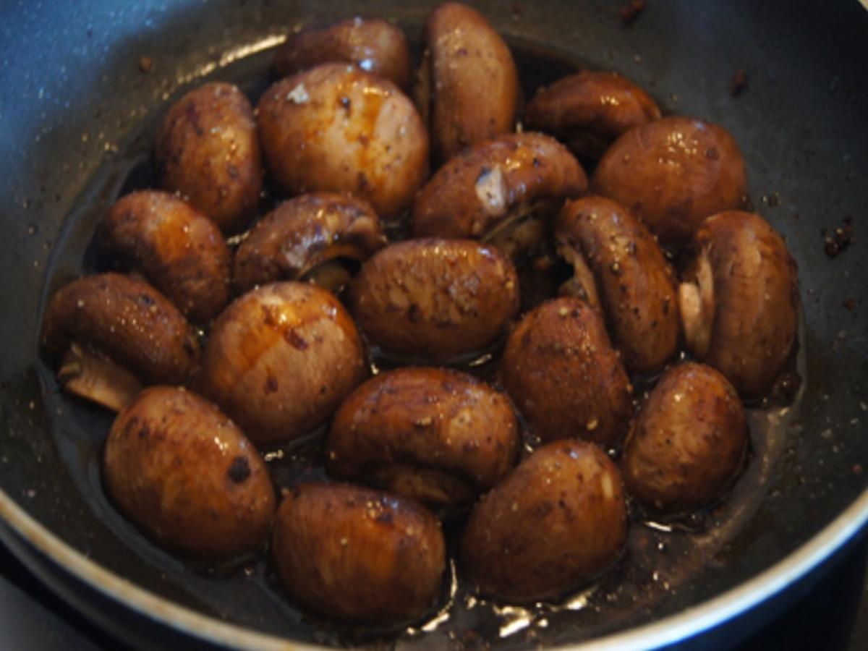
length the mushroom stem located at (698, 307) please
2.2 cm
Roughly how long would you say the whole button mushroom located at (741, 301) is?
4.0 cm
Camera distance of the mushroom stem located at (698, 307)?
31.9 cm
